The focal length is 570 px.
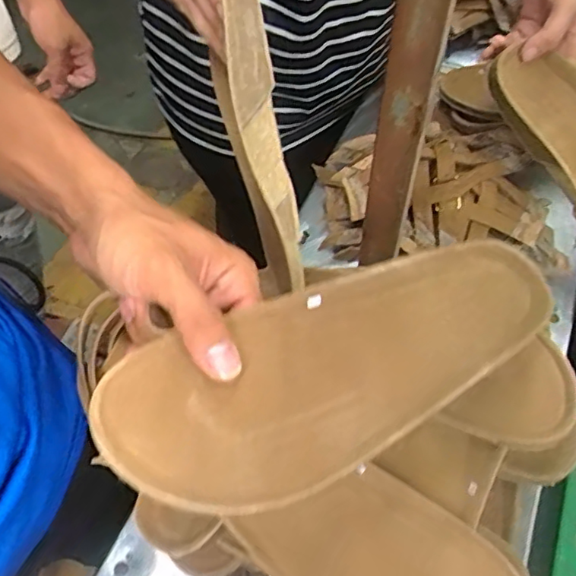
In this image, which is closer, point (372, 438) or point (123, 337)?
point (372, 438)

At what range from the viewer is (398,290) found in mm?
333

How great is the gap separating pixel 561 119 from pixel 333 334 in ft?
1.13

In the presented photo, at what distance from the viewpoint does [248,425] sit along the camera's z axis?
281 mm

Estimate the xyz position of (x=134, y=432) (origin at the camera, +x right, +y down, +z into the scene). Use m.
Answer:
(-0.071, 0.067, 0.266)

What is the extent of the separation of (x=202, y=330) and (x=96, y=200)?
0.10 m

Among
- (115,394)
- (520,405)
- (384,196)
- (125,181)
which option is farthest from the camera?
(384,196)

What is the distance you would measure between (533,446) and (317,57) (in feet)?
1.44

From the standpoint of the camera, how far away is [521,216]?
55.9cm

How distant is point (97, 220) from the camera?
310 mm

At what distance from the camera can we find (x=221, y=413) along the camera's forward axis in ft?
0.92

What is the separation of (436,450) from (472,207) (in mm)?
265

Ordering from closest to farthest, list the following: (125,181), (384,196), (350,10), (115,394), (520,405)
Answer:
(115,394) < (125,181) < (520,405) < (384,196) < (350,10)

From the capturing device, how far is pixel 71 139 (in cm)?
32.6

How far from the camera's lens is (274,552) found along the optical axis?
1.165 feet

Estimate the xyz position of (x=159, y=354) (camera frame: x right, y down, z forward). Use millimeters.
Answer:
(-65, 33, 288)

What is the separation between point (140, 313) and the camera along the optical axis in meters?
0.31

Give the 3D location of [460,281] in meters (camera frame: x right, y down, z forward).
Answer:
(0.105, -0.004, 0.346)

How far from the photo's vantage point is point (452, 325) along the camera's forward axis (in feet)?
1.08

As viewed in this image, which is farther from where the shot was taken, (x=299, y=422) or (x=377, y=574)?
(x=377, y=574)

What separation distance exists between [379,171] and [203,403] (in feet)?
0.73

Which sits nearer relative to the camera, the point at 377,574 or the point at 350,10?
the point at 377,574

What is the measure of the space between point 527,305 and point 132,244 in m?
0.23
